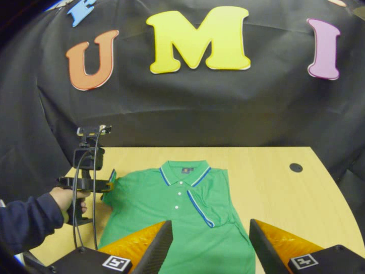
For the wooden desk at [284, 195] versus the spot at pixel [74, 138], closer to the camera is the wooden desk at [284, 195].
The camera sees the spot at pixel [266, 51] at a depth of forty-three centimetres.
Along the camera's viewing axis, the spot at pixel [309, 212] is thirty centimetres out.
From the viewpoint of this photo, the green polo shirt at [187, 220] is thirty-seven centimetres away.
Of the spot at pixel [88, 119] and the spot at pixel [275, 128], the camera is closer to the spot at pixel [275, 128].
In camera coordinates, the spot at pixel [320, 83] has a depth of forty-two centimetres.
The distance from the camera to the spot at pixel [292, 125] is fifty-six centimetres.
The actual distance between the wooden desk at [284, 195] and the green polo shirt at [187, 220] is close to thirty centimetres.
